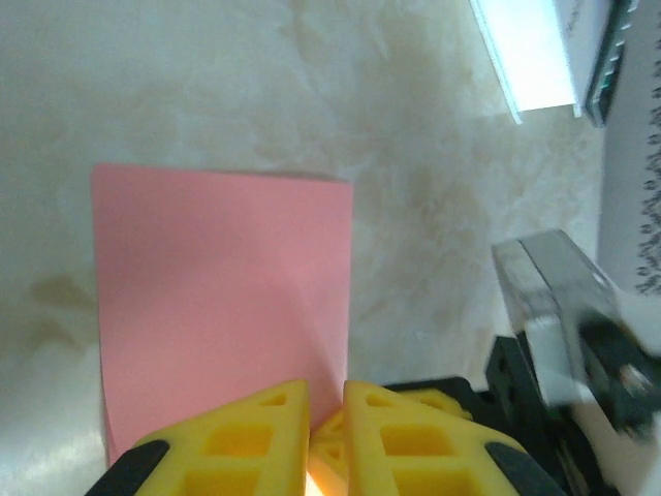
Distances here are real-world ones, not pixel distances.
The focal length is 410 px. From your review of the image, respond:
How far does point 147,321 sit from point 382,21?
0.512 ft

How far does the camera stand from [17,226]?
0.09 metres

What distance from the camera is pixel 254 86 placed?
0.438 ft

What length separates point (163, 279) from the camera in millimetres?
118

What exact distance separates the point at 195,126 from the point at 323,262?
7.2 cm

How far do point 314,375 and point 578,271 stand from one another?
0.338ft

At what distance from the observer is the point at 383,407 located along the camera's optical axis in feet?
0.25

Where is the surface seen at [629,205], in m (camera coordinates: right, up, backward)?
(0.424, 0.064, -0.557)

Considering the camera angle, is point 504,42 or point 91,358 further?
point 504,42

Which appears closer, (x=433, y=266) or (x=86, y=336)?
(x=86, y=336)

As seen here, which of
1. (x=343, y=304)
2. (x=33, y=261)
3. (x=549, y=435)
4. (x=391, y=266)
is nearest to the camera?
(x=33, y=261)

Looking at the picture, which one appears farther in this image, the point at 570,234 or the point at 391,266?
the point at 570,234

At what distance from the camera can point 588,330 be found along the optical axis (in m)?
0.10

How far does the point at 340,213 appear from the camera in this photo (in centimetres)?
16.9

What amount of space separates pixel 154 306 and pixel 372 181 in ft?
0.35

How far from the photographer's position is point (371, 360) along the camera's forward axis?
19.4 cm

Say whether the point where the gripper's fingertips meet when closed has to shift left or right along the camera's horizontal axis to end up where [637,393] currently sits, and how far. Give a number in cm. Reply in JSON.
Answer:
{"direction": "right", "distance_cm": 7.8}

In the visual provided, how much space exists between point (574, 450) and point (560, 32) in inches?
8.49

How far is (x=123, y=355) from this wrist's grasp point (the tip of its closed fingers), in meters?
0.06

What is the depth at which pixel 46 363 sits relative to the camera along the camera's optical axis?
98 mm

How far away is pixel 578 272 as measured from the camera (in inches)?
4.45

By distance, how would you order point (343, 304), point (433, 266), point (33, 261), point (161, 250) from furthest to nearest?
1. point (433, 266)
2. point (343, 304)
3. point (161, 250)
4. point (33, 261)

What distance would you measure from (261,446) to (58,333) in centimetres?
6.3

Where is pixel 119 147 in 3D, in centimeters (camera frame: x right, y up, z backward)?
(-5.4, 2.7, -10.6)

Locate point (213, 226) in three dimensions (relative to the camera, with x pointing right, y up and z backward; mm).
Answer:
(-35, 8, -128)

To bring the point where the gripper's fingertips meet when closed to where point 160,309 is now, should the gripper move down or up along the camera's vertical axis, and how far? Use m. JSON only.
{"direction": "up", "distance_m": 0.017}

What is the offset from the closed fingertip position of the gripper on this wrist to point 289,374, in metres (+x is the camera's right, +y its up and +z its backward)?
(-0.014, -0.013, -0.063)
